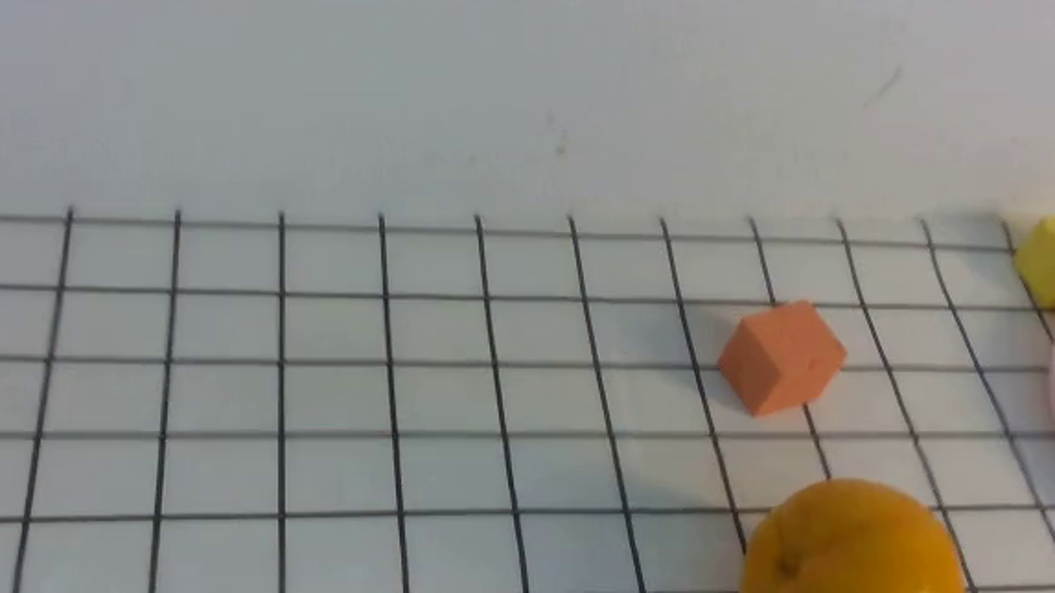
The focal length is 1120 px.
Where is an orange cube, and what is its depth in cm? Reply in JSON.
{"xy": [779, 354], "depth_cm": 52.6}
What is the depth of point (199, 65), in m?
0.489
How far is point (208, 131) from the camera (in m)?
0.523
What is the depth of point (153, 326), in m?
0.533
